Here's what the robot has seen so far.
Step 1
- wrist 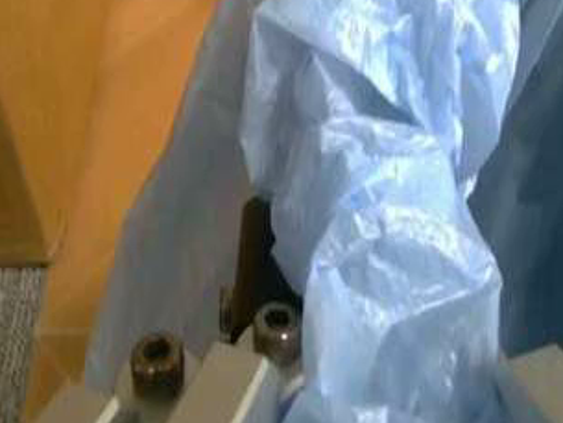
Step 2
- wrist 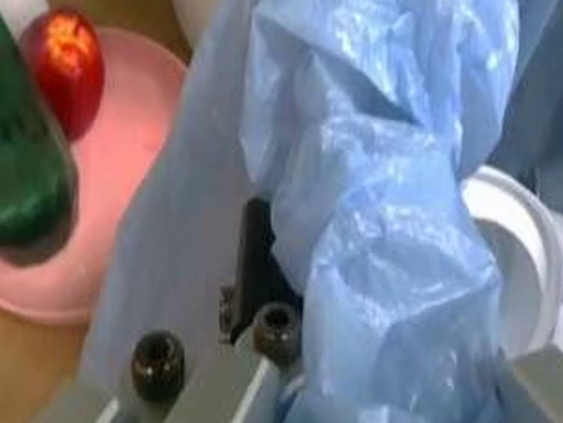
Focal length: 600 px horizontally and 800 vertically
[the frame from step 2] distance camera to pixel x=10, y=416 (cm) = 40.3
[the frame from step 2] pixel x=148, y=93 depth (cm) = 50.4
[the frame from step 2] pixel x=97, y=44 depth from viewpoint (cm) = 45.9
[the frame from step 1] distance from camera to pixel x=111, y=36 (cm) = 59.5
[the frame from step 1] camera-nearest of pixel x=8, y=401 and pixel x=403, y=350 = pixel x=403, y=350
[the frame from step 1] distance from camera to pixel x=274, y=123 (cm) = 11.7
